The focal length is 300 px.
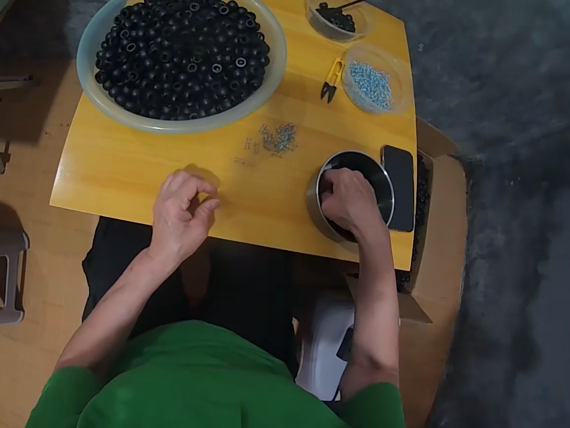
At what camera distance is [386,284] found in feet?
1.165

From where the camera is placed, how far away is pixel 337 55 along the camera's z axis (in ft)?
1.647

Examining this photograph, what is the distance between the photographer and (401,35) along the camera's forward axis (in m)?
0.580

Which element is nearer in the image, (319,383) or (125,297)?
(125,297)

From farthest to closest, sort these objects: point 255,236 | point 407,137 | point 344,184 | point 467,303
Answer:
point 467,303 > point 407,137 > point 255,236 > point 344,184

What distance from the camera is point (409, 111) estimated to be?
547 millimetres

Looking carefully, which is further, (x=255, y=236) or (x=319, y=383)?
(x=319, y=383)

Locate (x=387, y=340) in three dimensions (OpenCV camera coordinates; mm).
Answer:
(138, 159, 350)

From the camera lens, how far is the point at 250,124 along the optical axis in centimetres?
43.7

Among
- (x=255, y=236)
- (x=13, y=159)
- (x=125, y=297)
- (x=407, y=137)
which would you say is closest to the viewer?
(x=125, y=297)

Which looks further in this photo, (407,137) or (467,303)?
(467,303)

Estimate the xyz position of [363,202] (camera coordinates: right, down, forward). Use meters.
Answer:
(0.099, -0.015, 0.371)

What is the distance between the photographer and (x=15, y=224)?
2.156 ft

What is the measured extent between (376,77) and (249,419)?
56.8 centimetres

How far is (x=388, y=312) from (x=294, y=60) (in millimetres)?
425

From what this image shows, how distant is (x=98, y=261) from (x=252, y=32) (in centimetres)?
46.8

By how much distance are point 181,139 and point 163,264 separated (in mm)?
183

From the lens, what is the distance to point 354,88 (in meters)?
0.494

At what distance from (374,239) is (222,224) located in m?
0.207

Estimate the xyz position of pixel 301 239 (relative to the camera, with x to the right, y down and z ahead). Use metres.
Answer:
(0.026, 0.037, 0.454)

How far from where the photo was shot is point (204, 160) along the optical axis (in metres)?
0.412

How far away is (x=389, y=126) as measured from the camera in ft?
1.705

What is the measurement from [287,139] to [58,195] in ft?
1.147
